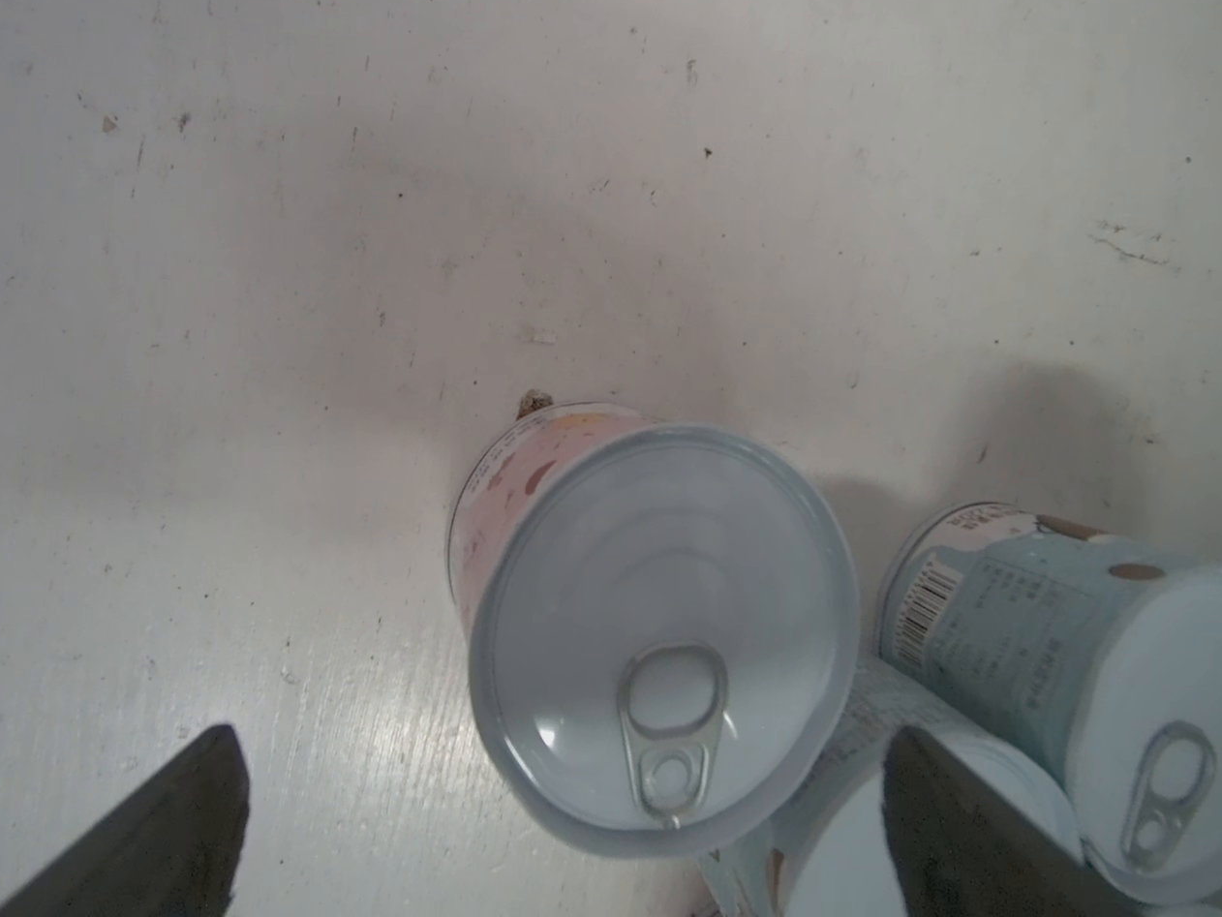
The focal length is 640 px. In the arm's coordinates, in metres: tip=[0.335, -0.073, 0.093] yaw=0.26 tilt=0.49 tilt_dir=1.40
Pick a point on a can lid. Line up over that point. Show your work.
Can lid: pixel (664, 624)
Going straight down, the gripper lands at: (522, 706)
Offset right in the picture ~ 0.026 m
Offset up in the picture ~ 0.012 m
Picture right, in the arm's axes = (cos(yaw), sin(yaw)) = (cos(0.26), sin(0.26)) = (0.966, 0.257)
Picture up, in the arm's axes = (-sin(yaw), cos(yaw)) = (-0.257, 0.966)
Move = offset right * picture right + offset up * picture up = 0.026 * (0.966, 0.257) + 0.012 * (-0.257, 0.966) = (0.022, 0.018) m
Goal = tip + move = (0.335, -0.073) + (0.022, 0.018) = (0.357, -0.055) m
Length of the move = sqrt(0.022**2 + 0.018**2) = 0.028 m
Lined up to begin with (within 0.02 m)? 0.028 >= 0.02, so no
